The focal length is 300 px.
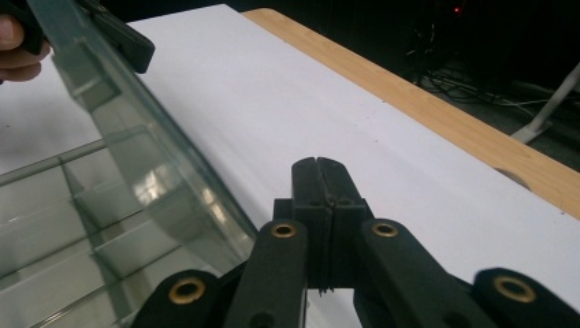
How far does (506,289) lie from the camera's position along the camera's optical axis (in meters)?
0.054

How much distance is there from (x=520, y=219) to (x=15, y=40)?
40.1 centimetres

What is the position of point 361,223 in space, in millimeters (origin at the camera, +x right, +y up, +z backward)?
(18, -15, -72)

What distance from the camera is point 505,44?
1382 millimetres

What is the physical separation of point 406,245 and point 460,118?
381 mm

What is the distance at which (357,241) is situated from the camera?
0.231 feet

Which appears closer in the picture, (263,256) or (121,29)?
(263,256)

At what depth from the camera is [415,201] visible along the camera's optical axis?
258 millimetres

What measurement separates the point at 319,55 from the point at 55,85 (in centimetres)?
36.5

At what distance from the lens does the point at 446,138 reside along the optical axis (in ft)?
1.153

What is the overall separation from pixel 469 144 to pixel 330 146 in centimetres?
17.4

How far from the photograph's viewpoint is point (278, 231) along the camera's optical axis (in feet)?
0.236

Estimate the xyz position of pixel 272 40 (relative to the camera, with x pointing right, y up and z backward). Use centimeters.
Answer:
(-2.7, 19.7, -47.4)

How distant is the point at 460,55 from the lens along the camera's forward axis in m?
1.658

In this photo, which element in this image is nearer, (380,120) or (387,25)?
(380,120)

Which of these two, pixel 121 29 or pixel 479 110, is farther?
pixel 479 110

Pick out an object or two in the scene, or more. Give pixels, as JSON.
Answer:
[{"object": "lid", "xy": [137, 156]}]

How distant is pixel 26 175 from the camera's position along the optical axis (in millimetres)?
212
